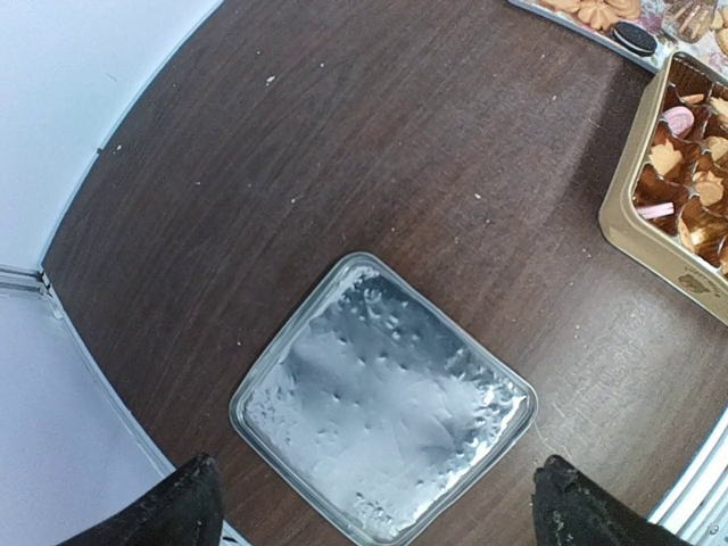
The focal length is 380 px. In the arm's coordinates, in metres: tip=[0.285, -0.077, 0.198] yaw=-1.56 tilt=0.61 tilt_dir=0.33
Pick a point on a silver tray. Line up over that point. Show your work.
Silver tray: pixel (380, 410)
Going straight down, the gripper lands at: (432, 392)
Offset right in the image ≈ -0.039 m
Offset up in the image ≈ -0.014 m
Image right, in the arm's axes = (cos(yaw), sin(yaw)) = (cos(-1.56), sin(-1.56)) = (0.011, -1.000)
Image up, in the arm's axes = (-sin(yaw), cos(yaw)) = (1.000, 0.011)
Move = offset right × image right + offset up × image up = -0.039 × (0.011, -1.000) + (-0.014) × (1.000, 0.011) = (-0.014, 0.039) m
Goal = tip + move = (0.285, -0.077) + (-0.014, 0.039) = (0.271, -0.038) m
Distance to move = √((-0.014)² + 0.039²) = 0.041 m
Lined up already (within 0.02 m)? 0.041 ≥ 0.02, so no
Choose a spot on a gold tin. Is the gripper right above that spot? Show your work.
Gold tin: pixel (653, 243)
Going straight down, the gripper lands at: (432, 392)
Offset right in the image ≈ 0.162 m
Offset up in the image ≈ 0.099 m
Image right, in the arm's axes = (cos(yaw), sin(yaw)) = (cos(-1.56), sin(-1.56)) = (0.011, -1.000)
Image up, in the arm's axes = (-sin(yaw), cos(yaw)) = (1.000, 0.011)
Move = offset right × image right + offset up × image up = 0.162 × (0.011, -1.000) + 0.099 × (1.000, 0.011) = (0.101, -0.161) m
Goal = tip + move = (0.285, -0.077) + (0.101, -0.161) = (0.386, -0.238) m
Distance to move = √(0.101² + (-0.161)²) = 0.190 m
Lined up (within 0.02 m)? 0.190 ≥ 0.02, so no
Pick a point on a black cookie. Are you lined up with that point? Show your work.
Black cookie: pixel (628, 34)
Going straight down, the gripper lands at: (432, 392)
Offset right in the image ≈ 0.201 m
Offset up in the image ≈ 0.305 m
Image right, in the arm's axes = (cos(yaw), sin(yaw)) = (cos(-1.56), sin(-1.56)) = (0.011, -1.000)
Image up, in the arm's axes = (-sin(yaw), cos(yaw)) = (1.000, 0.011)
Move = offset right × image right + offset up × image up = 0.201 × (0.011, -1.000) + 0.305 × (1.000, 0.011) = (0.307, -0.198) m
Goal = tip + move = (0.285, -0.077) + (0.307, -0.198) = (0.592, -0.275) m
Distance to move = √(0.307² + (-0.198)²) = 0.365 m
Lined up (within 0.02 m)? 0.365 ≥ 0.02, so no
